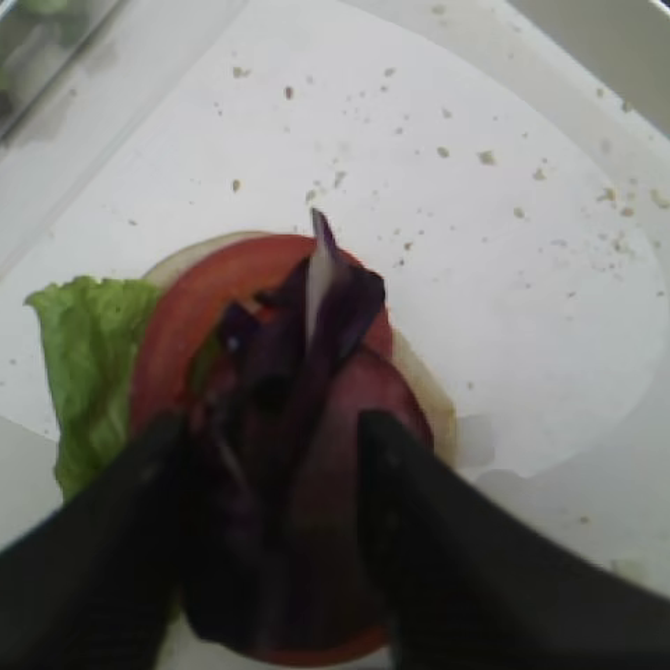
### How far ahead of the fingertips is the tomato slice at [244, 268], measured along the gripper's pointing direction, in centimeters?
3.9

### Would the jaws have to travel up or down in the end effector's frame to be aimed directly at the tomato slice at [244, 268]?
up

